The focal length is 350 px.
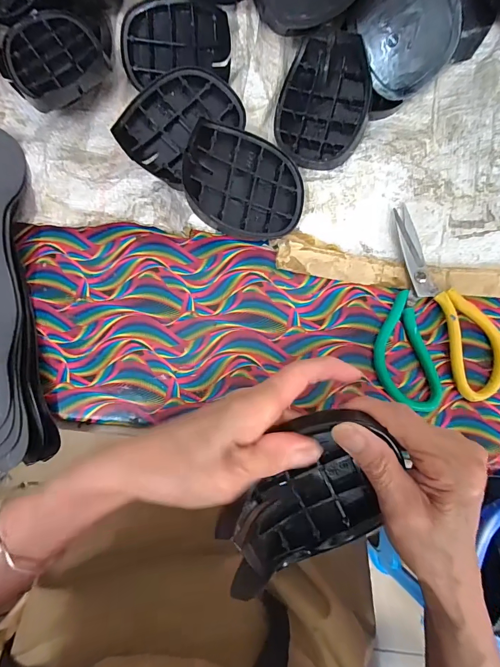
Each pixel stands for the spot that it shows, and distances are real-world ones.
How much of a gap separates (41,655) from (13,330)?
29.0cm

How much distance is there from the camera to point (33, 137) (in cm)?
35.4

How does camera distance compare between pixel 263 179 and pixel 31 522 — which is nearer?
pixel 31 522

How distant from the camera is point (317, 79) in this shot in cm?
35.5

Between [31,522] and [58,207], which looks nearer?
[31,522]

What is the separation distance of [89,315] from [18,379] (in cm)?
7.9

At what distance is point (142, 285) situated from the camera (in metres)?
0.336

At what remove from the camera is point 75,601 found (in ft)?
1.108

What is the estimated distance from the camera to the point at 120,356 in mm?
323

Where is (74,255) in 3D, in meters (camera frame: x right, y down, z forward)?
(-0.170, -0.075, 0.339)

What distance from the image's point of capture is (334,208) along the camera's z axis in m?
0.347

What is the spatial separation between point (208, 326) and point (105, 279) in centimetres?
11.0

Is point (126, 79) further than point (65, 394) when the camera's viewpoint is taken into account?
Yes

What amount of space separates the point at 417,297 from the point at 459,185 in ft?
0.417

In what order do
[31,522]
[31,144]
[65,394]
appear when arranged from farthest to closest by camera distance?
[31,144] → [65,394] → [31,522]

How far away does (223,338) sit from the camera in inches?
12.86

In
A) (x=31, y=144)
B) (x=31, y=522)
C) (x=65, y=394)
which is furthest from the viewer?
(x=31, y=144)

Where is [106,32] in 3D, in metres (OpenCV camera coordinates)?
(-0.149, -0.311, 0.362)

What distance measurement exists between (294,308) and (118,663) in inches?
11.44

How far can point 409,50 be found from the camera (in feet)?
1.075

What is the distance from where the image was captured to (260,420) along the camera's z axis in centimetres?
20.4

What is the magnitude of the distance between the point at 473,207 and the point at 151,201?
31.1cm

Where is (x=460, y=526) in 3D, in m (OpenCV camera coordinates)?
(0.116, 0.106, 0.193)
